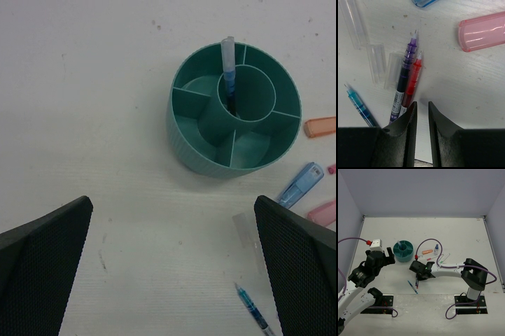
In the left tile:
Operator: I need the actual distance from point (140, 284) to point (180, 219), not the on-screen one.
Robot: 9.3 cm
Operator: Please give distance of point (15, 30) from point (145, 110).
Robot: 20.8 cm
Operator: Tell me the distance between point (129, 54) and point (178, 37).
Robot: 8.0 cm
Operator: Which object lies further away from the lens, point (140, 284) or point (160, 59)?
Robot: point (160, 59)
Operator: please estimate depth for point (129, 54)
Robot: 39.3 cm
